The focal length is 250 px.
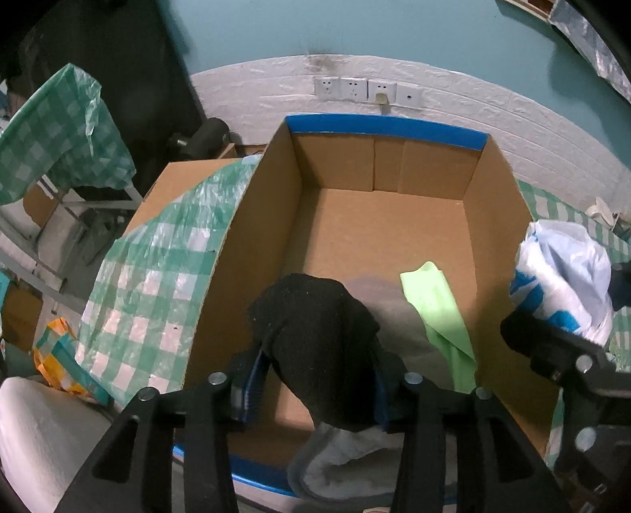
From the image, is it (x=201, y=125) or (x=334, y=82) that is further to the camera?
(x=201, y=125)

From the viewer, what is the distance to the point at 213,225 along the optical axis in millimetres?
315

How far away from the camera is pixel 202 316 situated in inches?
5.19

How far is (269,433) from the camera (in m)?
0.174

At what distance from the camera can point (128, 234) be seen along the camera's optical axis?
0.299 metres

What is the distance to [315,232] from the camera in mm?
283

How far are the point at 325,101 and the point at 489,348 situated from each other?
80.6 centimetres

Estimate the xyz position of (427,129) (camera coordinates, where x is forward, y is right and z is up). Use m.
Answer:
(0.209, 0.114, 0.130)

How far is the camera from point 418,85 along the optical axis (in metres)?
0.548

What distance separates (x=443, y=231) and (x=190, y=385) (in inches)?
11.37

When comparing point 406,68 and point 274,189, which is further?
point 406,68

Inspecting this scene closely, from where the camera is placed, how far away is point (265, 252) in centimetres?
22.1

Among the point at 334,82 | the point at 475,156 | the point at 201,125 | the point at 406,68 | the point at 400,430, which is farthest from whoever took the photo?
the point at 201,125

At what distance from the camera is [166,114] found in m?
0.656

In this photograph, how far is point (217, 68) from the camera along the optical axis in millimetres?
637

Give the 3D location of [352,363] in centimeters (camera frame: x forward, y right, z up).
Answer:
(8.5, 1.4, -4.0)

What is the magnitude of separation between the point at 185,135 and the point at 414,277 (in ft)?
3.166

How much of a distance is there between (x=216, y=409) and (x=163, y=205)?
1.219 feet

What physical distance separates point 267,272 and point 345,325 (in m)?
0.148

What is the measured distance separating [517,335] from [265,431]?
0.204 meters

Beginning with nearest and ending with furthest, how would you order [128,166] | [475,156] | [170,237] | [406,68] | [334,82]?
[475,156]
[170,237]
[128,166]
[406,68]
[334,82]

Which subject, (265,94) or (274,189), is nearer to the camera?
(274,189)

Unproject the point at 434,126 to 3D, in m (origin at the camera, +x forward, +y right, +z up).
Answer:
(0.203, 0.120, 0.132)
